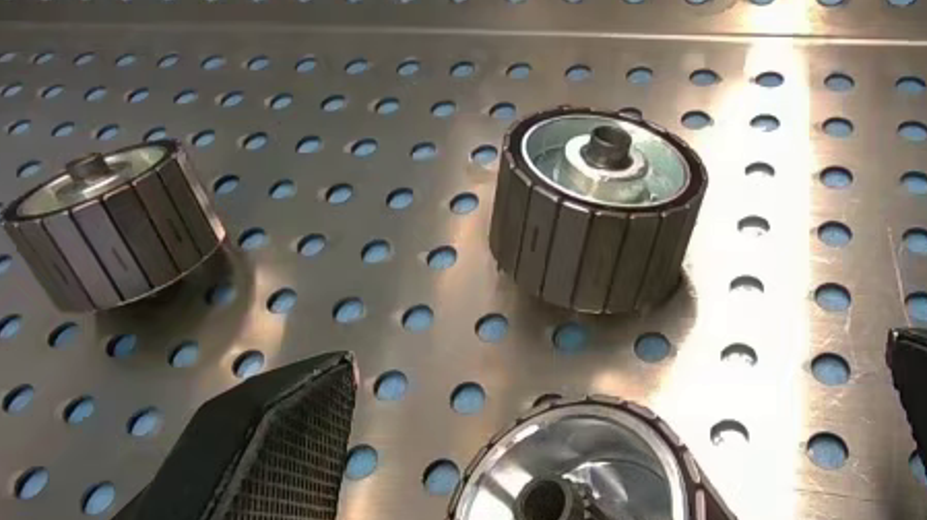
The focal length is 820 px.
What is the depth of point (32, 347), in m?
0.173
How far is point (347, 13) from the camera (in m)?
0.233
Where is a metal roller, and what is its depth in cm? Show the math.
Position in the image: (597, 190)
Opposite edges: (565, 307), (620, 114)
Span in pixels = √((620 − 565)² + (307 − 114)²) = 201 px
Actual span ≈ 3.8 cm
Distance = focal length × actual span / span in pixels = 820 × 3.8 / 201 = 15.5 cm
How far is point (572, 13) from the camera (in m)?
0.217
